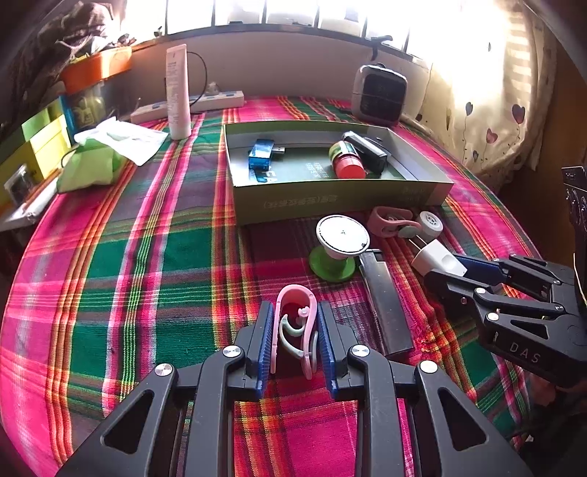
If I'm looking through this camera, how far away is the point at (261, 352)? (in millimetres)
77
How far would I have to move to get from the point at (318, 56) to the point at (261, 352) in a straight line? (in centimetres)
68.0
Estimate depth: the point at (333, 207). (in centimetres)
18.4
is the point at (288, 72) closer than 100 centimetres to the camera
Yes.
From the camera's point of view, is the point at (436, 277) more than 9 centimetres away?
Yes.
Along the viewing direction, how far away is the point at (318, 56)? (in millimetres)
446
